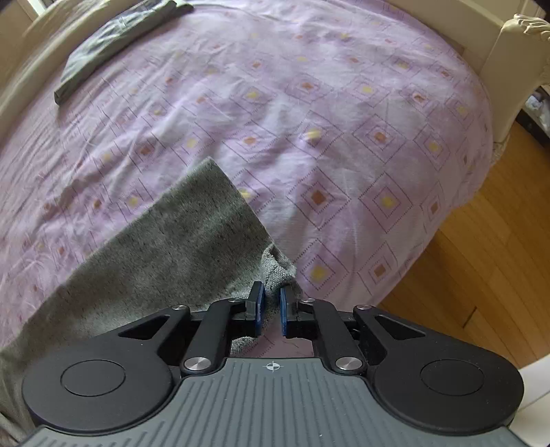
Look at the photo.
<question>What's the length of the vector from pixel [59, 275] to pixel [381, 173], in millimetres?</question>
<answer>356mm</answer>
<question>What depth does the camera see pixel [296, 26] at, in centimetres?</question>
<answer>27.2cm</answer>
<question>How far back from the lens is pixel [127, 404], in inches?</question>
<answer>1.5in</answer>
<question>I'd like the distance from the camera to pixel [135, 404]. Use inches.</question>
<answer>1.5in</answer>
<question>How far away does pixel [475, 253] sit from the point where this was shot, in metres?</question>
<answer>0.694m</answer>
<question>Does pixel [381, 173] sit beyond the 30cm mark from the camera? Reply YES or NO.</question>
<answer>NO</answer>
